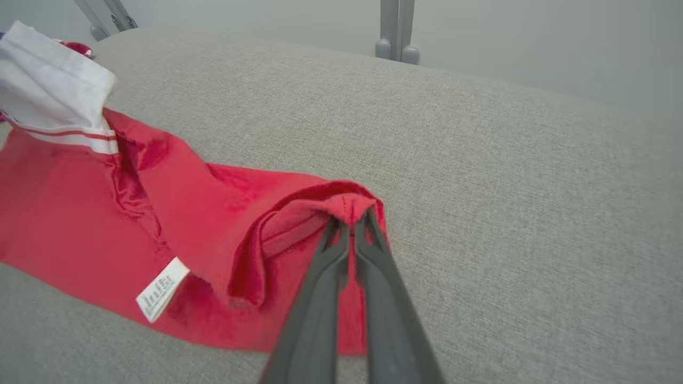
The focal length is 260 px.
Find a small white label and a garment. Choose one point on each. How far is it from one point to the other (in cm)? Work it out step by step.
Small white label: at (152, 299), depth: about 14.7 cm
Garment: at (117, 204), depth: about 21.0 cm
Offset in the image plane: about 9.1 cm
Depth offset = 21.0 - 14.7 = 6.3 cm
Distance = sqrt(offset in the image plane^2 + depth offset^2) = sqrt(9.1^2 + 6.3^2) = 11.1 cm
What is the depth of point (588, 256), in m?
0.172
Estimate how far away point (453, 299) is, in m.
0.164
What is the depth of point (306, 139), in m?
0.250
